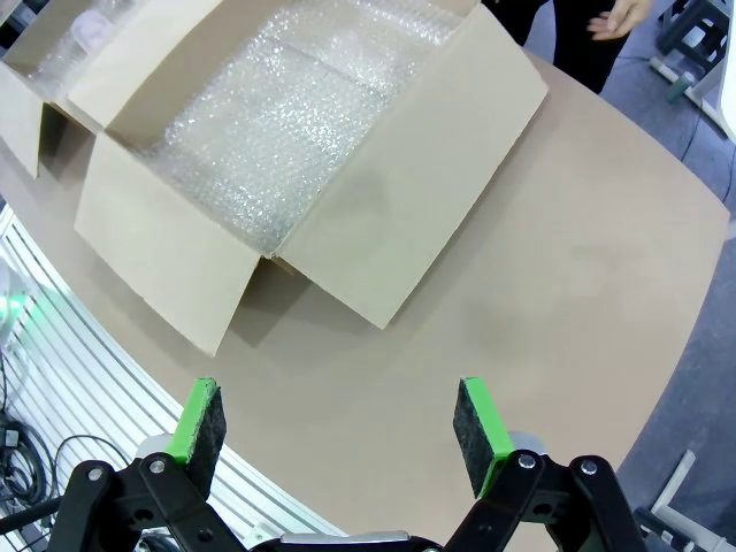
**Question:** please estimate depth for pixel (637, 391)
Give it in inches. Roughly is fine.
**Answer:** Roughly 15 in from the viewpoint.

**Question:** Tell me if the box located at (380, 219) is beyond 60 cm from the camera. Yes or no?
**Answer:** no

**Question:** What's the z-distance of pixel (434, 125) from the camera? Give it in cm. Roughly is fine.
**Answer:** Looks like 36 cm.

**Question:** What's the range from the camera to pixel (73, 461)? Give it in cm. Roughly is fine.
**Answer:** It's 57 cm away.

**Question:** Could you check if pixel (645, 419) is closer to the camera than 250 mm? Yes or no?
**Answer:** no

